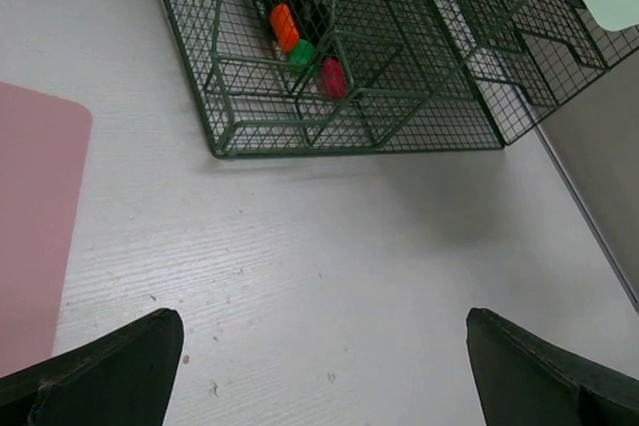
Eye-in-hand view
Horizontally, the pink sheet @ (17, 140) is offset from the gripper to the left.
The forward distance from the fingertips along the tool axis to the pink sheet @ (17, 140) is 0.18 m.
